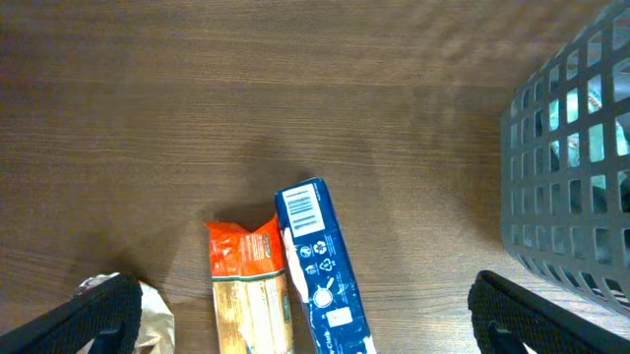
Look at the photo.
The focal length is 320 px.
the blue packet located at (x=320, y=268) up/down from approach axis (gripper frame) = down by 14 cm
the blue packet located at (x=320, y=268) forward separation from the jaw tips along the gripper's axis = 16 cm
